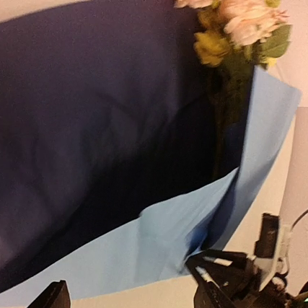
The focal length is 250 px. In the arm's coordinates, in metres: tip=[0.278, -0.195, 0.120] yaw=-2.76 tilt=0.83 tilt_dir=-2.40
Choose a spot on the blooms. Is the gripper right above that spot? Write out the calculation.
Blooms: at (239, 29)
Going straight down, the gripper lands at: (28, 217)
Gap right in the image ≈ 0.207 m
Gap up in the image ≈ 0.181 m
Image right, in the arm's axes = (cos(yaw), sin(yaw)) = (cos(-2.76), sin(-2.76)) = (-0.928, -0.372)
Image up, in the arm's axes = (-sin(yaw), cos(yaw)) = (0.372, -0.928)
Move = gap right × image right + gap up × image up = 0.207 × (-0.928, -0.372) + 0.181 × (0.372, -0.928) = (-0.125, -0.245) m
Target = tip + move = (0.278, -0.195) + (-0.125, -0.245) = (0.153, -0.440) m
Distance to move = √((-0.125)² + (-0.245)²) = 0.275 m
Lined up (within 0.02 m)? 0.275 ≥ 0.02, so no
